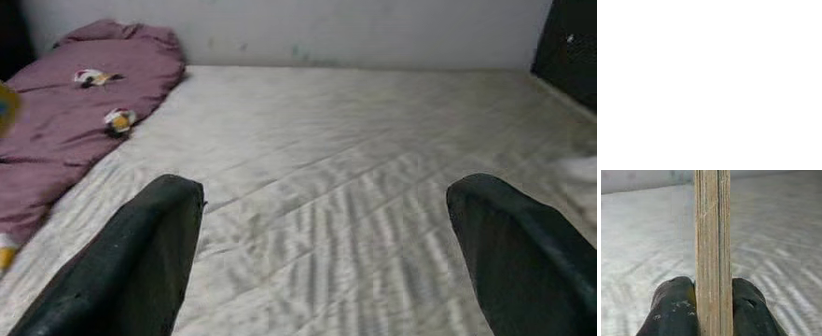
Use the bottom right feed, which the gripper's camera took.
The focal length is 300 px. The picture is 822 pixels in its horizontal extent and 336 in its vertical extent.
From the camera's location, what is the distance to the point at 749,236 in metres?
0.934

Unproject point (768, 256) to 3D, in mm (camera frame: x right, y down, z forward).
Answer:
(152, 10, 829)

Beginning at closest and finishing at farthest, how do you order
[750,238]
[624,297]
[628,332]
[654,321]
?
[654,321], [628,332], [624,297], [750,238]

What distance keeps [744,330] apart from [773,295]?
64.0 cm

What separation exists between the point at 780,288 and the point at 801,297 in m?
0.052

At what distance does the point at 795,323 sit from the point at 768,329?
578mm

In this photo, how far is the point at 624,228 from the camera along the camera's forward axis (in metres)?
1.005

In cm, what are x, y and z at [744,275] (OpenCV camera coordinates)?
(8.1, 5.7, 75.2)

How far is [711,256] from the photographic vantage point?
71 mm

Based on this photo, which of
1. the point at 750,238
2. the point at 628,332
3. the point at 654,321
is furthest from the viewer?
the point at 750,238

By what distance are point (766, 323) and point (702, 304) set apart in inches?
0.59

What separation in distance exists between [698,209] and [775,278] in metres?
0.685

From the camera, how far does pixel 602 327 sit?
0.597m

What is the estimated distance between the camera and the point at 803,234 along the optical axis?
938 mm

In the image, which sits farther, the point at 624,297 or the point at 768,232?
the point at 768,232

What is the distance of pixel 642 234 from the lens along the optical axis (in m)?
0.958

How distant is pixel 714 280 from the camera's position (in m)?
0.069

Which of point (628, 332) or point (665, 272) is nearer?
point (628, 332)

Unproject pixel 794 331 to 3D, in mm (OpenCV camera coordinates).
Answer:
(160, 154, 584)

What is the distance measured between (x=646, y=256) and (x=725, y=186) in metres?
0.788

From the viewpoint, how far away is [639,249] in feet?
2.878

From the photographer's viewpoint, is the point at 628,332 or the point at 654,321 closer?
the point at 654,321

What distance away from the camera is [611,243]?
91.3cm
